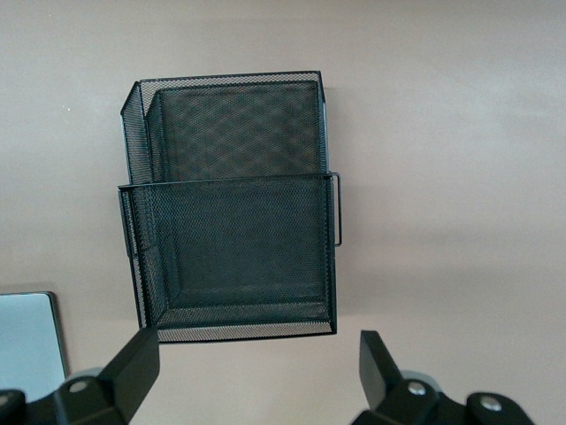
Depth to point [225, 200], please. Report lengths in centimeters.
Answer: 54.2 cm.
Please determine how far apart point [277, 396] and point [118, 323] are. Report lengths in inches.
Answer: 12.0 in.
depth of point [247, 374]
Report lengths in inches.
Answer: 23.6 in.
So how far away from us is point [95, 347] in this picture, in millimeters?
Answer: 591 mm.
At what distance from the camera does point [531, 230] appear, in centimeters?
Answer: 55.8 cm.
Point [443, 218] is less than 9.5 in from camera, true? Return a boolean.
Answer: False
